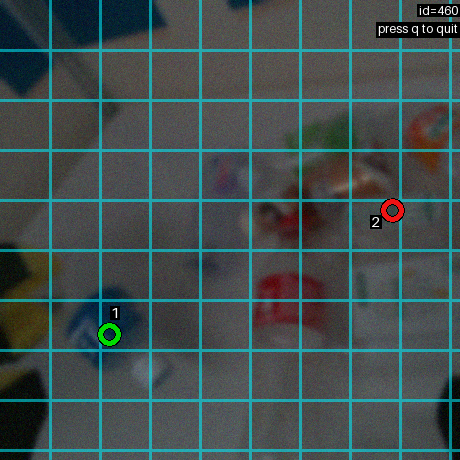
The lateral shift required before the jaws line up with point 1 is 0.10 m to the left.
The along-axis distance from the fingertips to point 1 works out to 0.18 m.
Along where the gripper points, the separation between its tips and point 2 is 0.24 m.
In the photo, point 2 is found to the right of the gripper.
